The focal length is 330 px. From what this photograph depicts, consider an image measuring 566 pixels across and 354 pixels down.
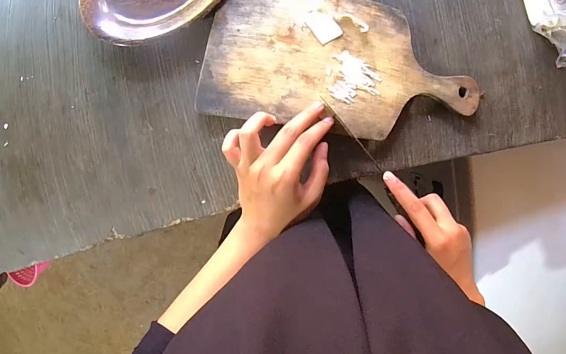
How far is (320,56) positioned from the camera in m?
0.334

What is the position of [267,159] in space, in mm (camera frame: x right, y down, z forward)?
(-14, -16, 307)

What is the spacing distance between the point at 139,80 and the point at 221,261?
226 mm

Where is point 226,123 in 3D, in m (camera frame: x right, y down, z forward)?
(-0.062, -0.059, 0.354)

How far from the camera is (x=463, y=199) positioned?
505 millimetres

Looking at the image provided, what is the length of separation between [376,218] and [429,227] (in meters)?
0.055

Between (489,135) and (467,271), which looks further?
(489,135)

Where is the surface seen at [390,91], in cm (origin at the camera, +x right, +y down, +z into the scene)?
(11.5, -9.6, 34.0)

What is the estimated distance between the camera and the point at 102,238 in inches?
14.46

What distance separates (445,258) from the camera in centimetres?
28.2

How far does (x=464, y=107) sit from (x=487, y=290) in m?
0.371

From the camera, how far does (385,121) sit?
0.343 meters

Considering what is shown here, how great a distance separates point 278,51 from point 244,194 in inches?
6.08

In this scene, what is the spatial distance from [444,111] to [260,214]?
0.248 m

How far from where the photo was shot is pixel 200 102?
334 millimetres

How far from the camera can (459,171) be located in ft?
1.662

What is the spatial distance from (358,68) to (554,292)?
64.9 cm

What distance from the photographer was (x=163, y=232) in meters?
1.350

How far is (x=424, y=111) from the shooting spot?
0.360m
